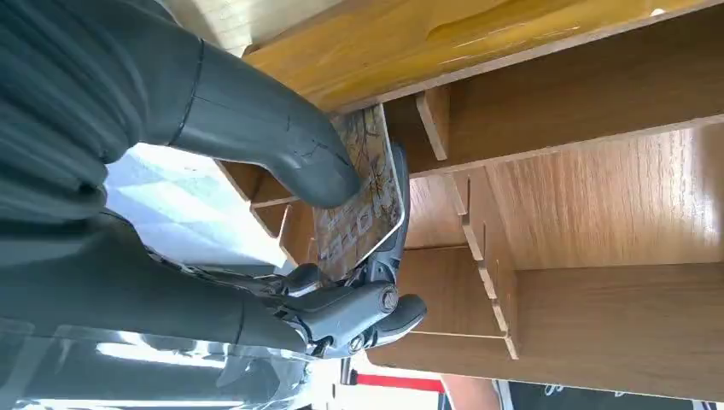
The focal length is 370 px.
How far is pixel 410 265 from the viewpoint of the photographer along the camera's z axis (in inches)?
9.78

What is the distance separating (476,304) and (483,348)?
0.032 metres

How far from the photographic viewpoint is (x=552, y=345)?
216 millimetres

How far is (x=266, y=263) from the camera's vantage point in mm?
3296

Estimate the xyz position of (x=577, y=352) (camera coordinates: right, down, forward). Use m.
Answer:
(0.123, 0.083, 0.209)

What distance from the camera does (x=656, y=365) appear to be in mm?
193

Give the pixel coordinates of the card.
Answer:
(362, 201)

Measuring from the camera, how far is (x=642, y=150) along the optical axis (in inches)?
6.55

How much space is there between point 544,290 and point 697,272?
0.079 meters

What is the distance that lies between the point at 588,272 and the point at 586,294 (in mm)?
14

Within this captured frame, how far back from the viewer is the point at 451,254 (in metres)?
0.242

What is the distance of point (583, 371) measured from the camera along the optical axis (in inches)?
8.02

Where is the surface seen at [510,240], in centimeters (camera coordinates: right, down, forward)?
(9.0, 2.0, 22.4)

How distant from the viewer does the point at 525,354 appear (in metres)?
0.219

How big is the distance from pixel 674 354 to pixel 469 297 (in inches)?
4.18
